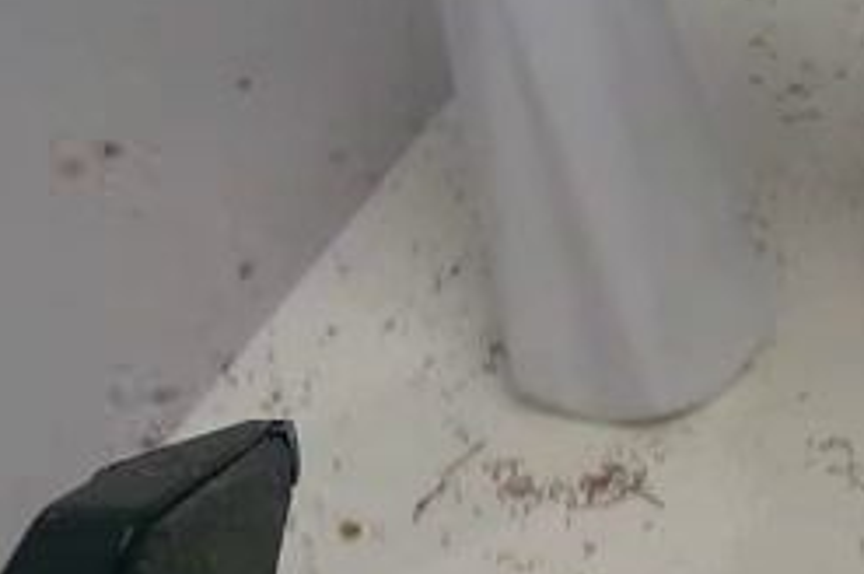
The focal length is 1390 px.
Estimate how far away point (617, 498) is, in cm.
36.2
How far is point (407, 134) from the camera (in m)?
0.49
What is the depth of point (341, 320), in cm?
43.1
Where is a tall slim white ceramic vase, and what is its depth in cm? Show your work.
Position in the image: (627, 274)
Opposite edges: (477, 184), (716, 115)
Size in pixels = √((716 - 477)² + (184 - 115)²) = 249 px
Real size ≈ 6.0 cm
Depth = focal length · real size / size in pixels = 1390 · 6.0 / 249 = 33.5 cm
